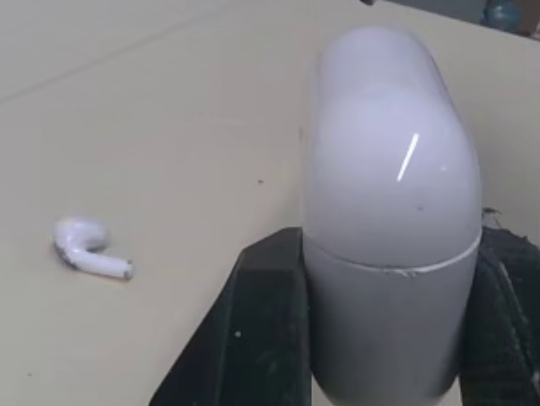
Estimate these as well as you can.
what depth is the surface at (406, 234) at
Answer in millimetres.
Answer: 71 millimetres
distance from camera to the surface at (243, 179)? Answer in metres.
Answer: 0.297 metres
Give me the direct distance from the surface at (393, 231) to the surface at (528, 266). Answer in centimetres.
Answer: 1.6 centimetres
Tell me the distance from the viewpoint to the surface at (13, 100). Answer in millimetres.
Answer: 336 millimetres
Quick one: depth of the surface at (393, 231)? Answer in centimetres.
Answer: 7.1 centimetres
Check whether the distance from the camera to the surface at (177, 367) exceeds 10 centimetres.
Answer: no
